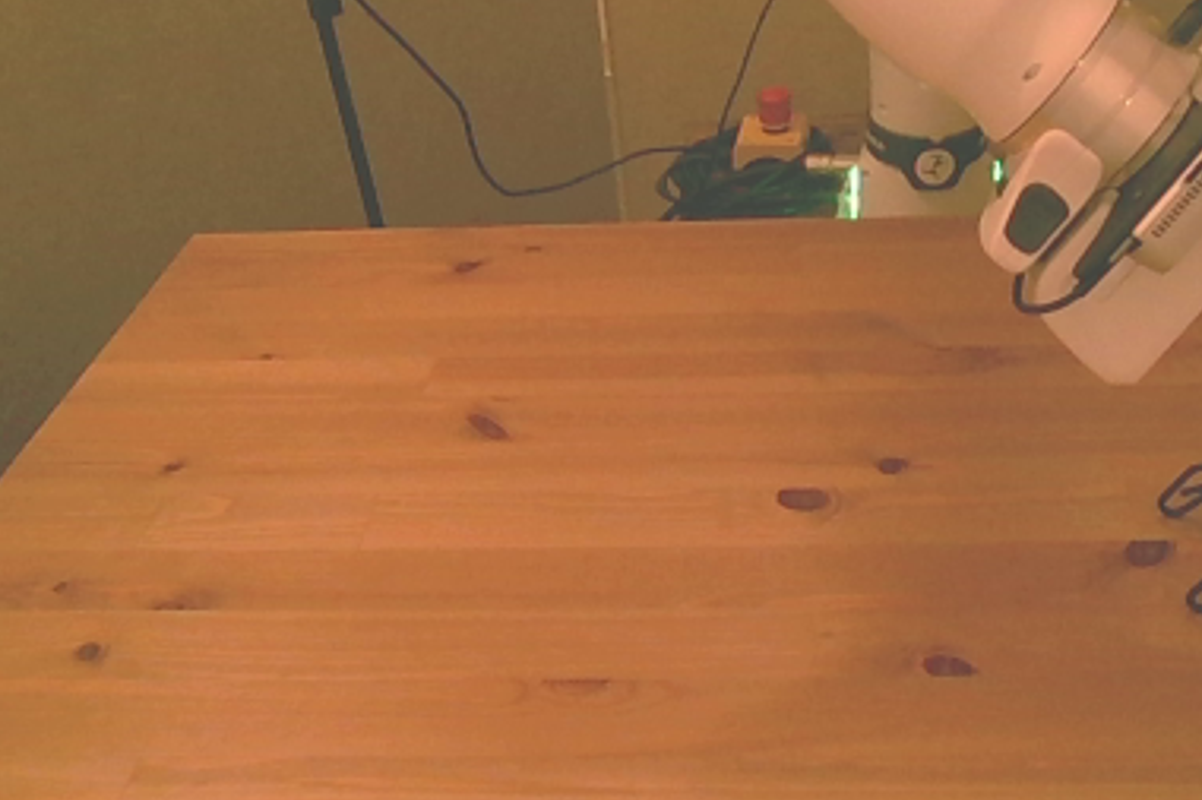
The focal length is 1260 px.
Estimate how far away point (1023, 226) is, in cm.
57.0
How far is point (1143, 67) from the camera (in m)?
0.54
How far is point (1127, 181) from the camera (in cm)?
57.4
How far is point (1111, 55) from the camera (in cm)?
54.1
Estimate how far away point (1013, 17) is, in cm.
54.1
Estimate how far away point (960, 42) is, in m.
0.55
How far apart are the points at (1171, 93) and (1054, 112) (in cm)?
5.0
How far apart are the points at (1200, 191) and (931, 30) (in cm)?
14.6
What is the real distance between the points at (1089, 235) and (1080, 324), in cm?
4.4
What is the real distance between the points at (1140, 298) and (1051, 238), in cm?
5.5
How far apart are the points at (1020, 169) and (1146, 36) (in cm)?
8.0
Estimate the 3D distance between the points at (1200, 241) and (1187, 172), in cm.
3.3
